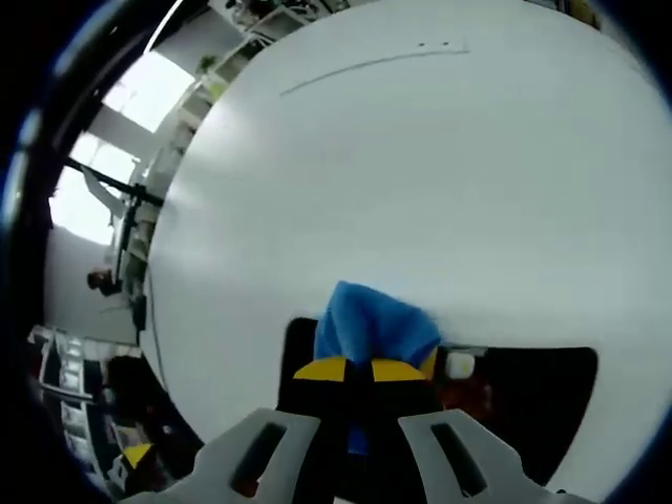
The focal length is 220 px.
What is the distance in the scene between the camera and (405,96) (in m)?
0.173

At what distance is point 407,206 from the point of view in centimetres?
14.8

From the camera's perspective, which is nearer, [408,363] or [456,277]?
[408,363]

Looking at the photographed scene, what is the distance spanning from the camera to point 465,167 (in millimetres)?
134

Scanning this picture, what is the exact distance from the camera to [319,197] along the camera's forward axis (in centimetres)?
18.4

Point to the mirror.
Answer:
[525,394]

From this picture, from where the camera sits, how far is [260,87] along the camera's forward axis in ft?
1.157

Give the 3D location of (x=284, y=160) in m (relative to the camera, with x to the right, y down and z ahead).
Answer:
(-0.072, -0.108, 0.223)

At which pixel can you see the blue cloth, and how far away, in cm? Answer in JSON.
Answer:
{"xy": [373, 320], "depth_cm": 11.1}

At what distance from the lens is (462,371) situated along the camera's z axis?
102 mm

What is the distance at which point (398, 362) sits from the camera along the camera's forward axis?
0.095 metres

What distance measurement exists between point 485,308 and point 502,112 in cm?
16.4

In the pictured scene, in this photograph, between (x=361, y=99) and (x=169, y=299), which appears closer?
(x=361, y=99)

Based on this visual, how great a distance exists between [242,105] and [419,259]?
497 mm

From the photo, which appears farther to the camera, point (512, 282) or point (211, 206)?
point (211, 206)

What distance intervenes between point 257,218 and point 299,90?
22.1 centimetres

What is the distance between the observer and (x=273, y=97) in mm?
299

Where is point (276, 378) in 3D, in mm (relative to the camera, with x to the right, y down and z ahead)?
(-61, 102, 161)
